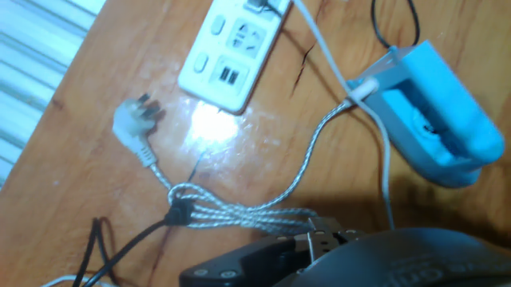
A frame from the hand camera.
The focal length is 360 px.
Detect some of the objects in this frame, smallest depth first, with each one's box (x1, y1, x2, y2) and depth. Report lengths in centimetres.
1. black cable: [72, 218, 99, 287], 32.6 cm
2. blue plastic device: [348, 41, 505, 187], 33.8 cm
3. white power plug: [113, 94, 160, 167], 35.1 cm
4. white power strip: [178, 0, 290, 114], 36.2 cm
5. white cable: [150, 78, 378, 234], 37.2 cm

